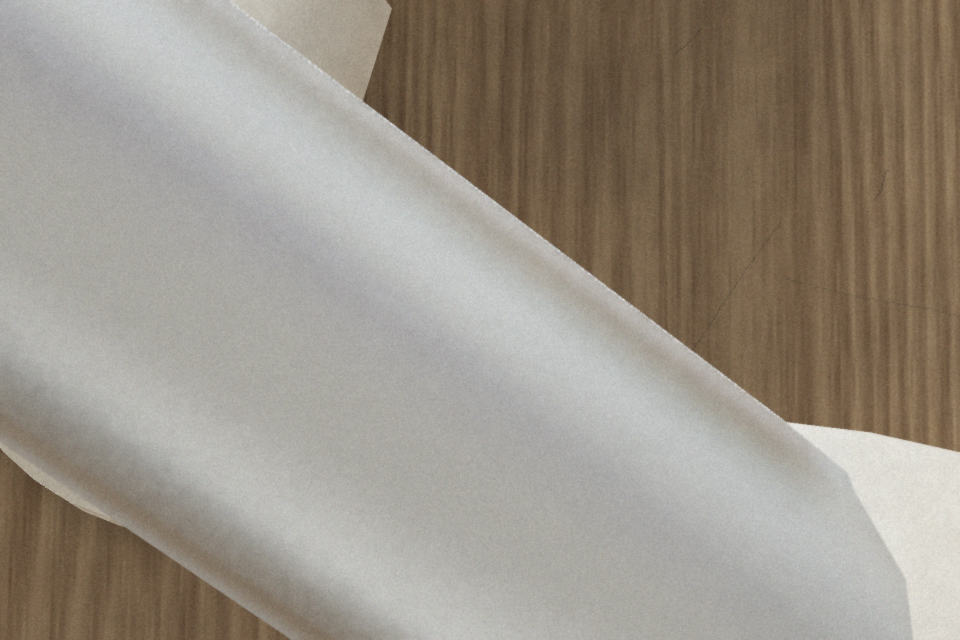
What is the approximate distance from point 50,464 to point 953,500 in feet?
0.425

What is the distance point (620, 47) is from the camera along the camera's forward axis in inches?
30.20

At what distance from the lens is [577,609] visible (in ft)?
1.308

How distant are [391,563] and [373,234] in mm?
45

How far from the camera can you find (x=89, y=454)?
1.281ft

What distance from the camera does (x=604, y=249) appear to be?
29.87 inches

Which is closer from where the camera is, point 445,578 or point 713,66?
point 445,578

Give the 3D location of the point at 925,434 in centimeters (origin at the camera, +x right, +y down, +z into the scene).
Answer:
(11.5, 3.0, 75.1)

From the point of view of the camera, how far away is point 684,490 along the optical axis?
1.326 ft

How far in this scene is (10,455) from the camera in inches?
28.29

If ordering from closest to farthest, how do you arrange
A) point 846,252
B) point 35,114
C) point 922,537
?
1. point 35,114
2. point 922,537
3. point 846,252

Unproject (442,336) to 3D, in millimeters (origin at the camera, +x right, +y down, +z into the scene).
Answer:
(-5, 2, 389)

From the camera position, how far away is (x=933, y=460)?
1.394ft

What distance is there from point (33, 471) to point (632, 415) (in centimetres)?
34.1

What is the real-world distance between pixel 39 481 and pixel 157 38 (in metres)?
0.354

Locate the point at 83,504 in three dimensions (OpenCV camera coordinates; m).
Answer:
(-0.098, 0.045, 0.717)

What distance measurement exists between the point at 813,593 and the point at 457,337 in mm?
65

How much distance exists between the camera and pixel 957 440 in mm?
751

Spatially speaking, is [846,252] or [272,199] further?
[846,252]

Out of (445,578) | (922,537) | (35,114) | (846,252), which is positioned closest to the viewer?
(35,114)

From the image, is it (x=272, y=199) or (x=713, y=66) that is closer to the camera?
(x=272, y=199)

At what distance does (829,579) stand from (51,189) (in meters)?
0.125

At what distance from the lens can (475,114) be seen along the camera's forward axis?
2.507ft
